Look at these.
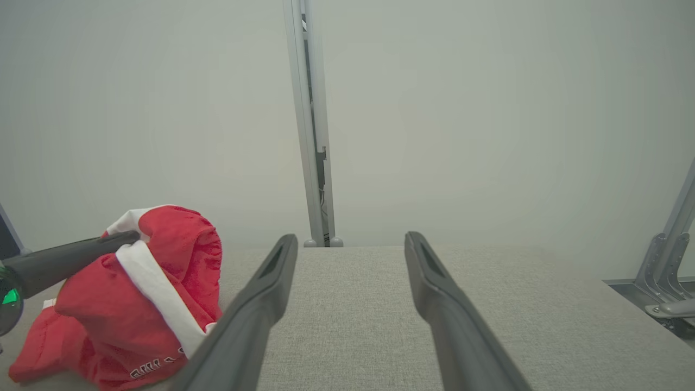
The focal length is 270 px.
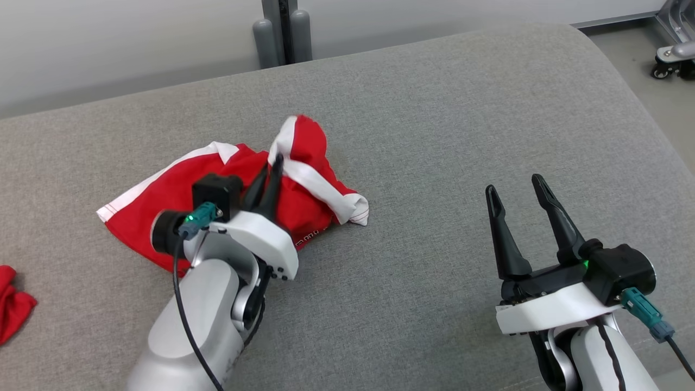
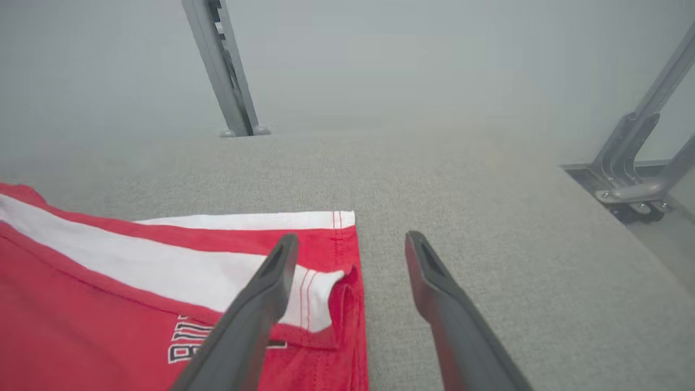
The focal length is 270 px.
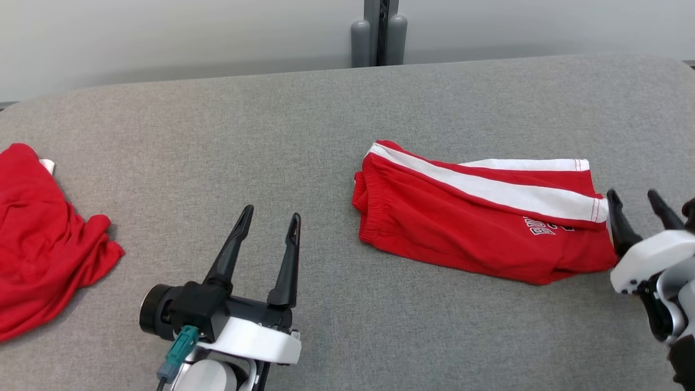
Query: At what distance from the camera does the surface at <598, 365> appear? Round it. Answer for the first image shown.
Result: ~23 cm
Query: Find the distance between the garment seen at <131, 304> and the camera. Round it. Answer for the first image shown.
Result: ~19 cm
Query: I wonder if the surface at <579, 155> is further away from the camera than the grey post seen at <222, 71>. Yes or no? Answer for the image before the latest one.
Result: Yes
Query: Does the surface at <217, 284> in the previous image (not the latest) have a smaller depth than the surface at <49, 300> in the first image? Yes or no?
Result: Yes
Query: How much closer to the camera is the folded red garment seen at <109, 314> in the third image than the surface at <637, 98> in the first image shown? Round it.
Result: 44 cm
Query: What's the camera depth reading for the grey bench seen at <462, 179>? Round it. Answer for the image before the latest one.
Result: ~25 cm
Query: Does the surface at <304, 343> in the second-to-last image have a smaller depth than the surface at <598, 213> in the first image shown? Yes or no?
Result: Yes
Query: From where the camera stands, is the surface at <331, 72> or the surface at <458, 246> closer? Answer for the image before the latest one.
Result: The surface at <458, 246>
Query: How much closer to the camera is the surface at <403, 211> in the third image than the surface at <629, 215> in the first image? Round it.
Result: 47 cm
